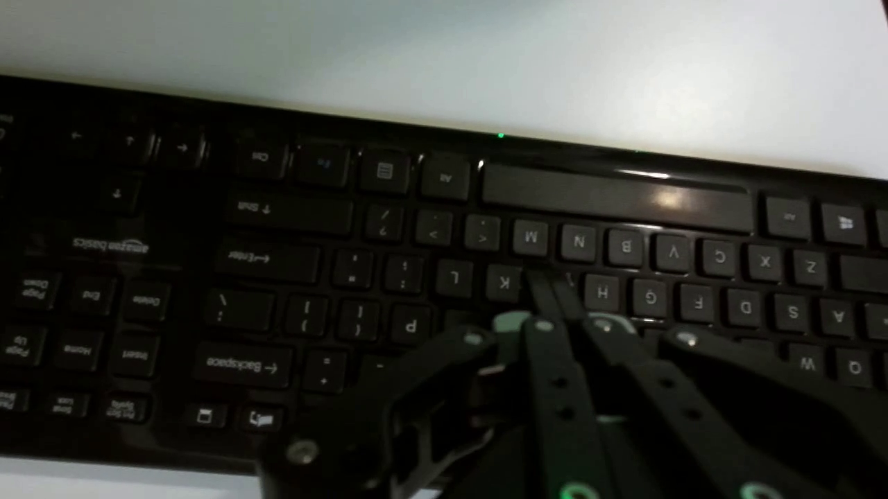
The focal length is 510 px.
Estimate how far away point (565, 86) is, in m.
0.226
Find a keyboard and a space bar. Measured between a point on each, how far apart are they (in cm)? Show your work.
Keyboard: pixel (248, 247), depth ≈ 18.7 cm
Space bar: pixel (522, 188), depth ≈ 20.1 cm
Difference across the image ≈ 10.6 cm
Depth difference = 20.1 - 18.7 = 1.4 cm
Distance = √(difference across the image² + depth difference²) = √(10.6² + 1.4²) = 10.7 cm
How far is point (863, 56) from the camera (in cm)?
23.9
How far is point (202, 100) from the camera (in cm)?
20.2
